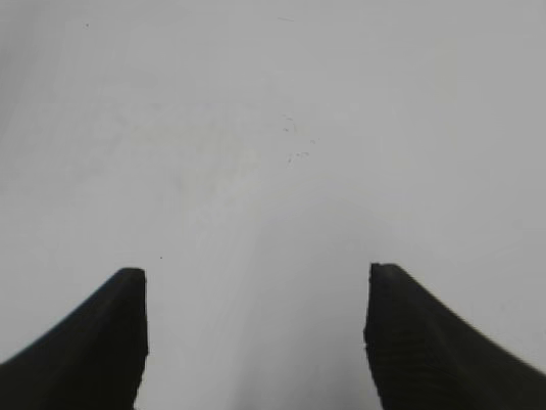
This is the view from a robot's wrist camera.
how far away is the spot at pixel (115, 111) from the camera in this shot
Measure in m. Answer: 0.483 m
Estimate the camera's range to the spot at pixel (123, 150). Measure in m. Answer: 0.454 m
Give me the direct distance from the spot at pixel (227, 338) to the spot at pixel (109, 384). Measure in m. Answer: 0.267 m
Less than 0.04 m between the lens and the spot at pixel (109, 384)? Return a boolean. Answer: False
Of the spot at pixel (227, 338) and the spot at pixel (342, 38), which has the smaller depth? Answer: The spot at pixel (227, 338)
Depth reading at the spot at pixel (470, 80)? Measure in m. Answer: 0.521 m
